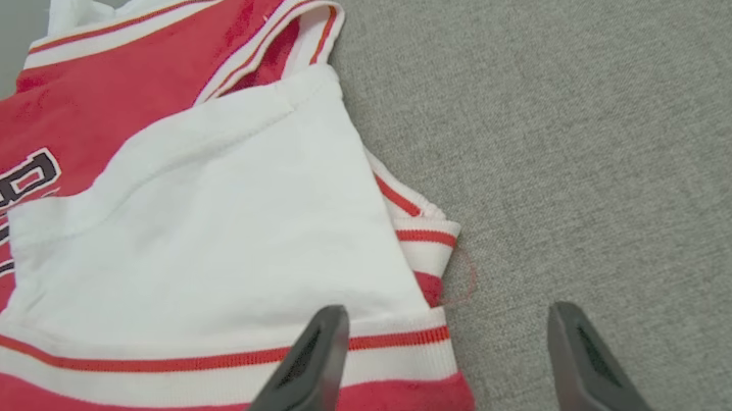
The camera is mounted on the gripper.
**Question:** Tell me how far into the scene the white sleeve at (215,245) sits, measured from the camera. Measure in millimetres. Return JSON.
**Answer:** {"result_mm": 165}

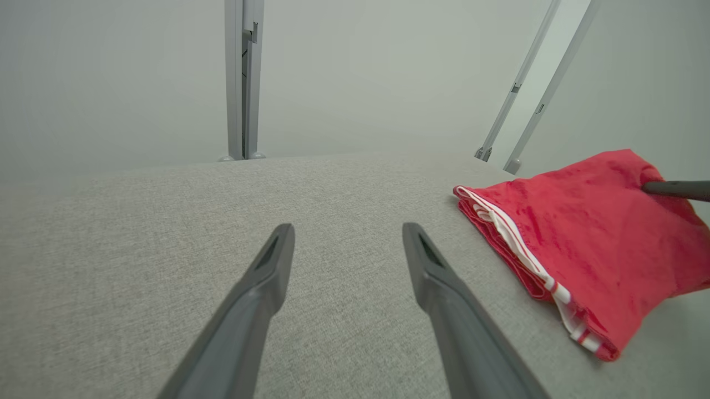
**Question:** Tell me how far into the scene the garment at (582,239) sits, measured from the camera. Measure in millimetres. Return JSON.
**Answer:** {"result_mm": 248}

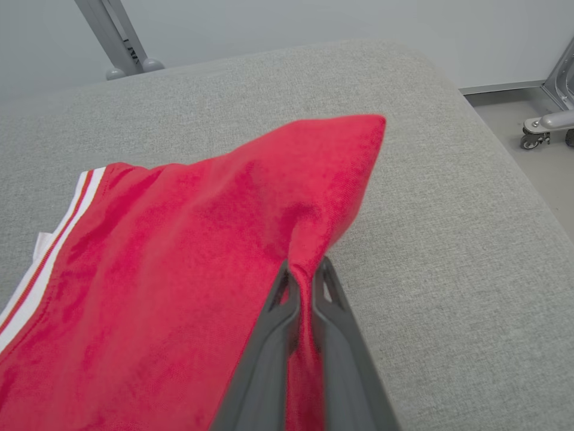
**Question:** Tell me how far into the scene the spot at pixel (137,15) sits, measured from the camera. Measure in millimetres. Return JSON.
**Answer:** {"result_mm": 543}

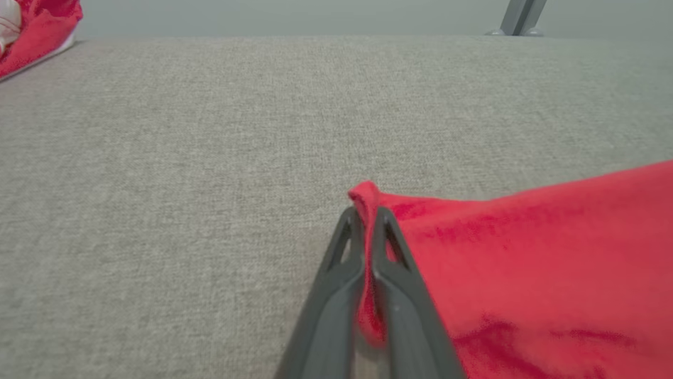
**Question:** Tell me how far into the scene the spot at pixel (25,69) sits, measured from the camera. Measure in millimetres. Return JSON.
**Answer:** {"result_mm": 219}

